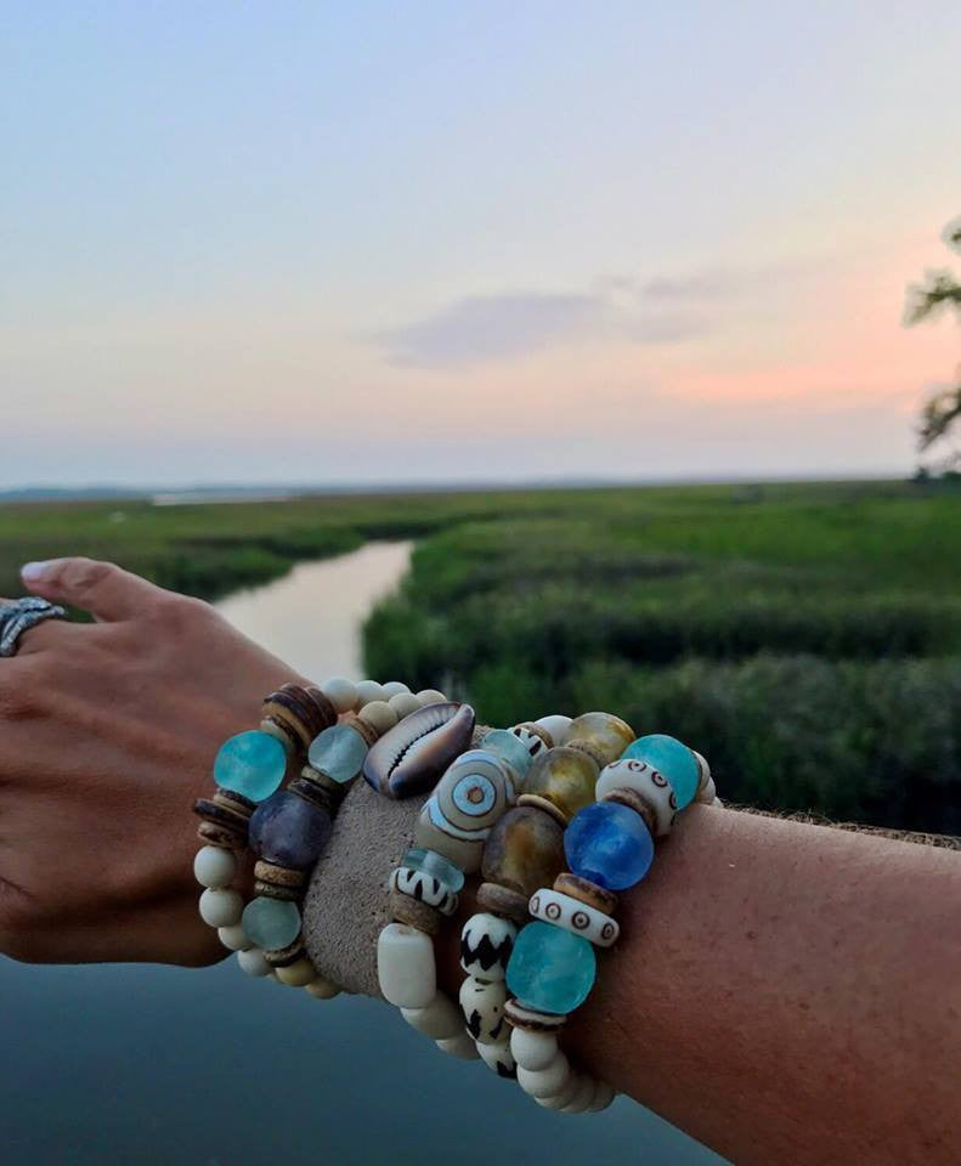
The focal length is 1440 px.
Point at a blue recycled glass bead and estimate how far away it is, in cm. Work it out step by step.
Location: (609, 845)
Edges: (572, 818), (645, 873)
Size in pixels = √((645 - 572)² + (873 - 818)²) = 91 px
True size ≈ 1.7 cm
Depth = focal length × true size / size in pixels = 1440 × 1.7 / 91 = 26.9 cm
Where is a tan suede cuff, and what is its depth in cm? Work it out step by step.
Location: (357, 886)
Edges: (335, 983), (377, 793)
Size in pixels = √((377 - 335)² + (983 - 793)²) = 195 px
True size ≈ 4.0 cm
Depth = focal length × true size / size in pixels = 1440 × 4.0 / 195 = 29.5 cm
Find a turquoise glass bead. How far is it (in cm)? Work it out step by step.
Location: (550, 968)
Edges: (521, 929), (578, 1006)
Size in pixels = √((578 - 521)² + (1006 - 929)²) = 96 px
True size ≈ 1.7 cm
Depth = focal length × true size / size in pixels = 1440 × 1.7 / 96 = 25.5 cm
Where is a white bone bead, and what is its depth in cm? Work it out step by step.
Location: (574, 916)
Edges: (531, 896), (617, 935)
Size in pixels = √((617 - 531)² + (935 - 896)²) = 94 px
True size ≈ 1.7 cm
Depth = focal length × true size / size in pixels = 1440 × 1.7 / 94 = 26.0 cm
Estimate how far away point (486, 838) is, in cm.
28.5
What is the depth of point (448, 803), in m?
0.28
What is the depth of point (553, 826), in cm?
27.9
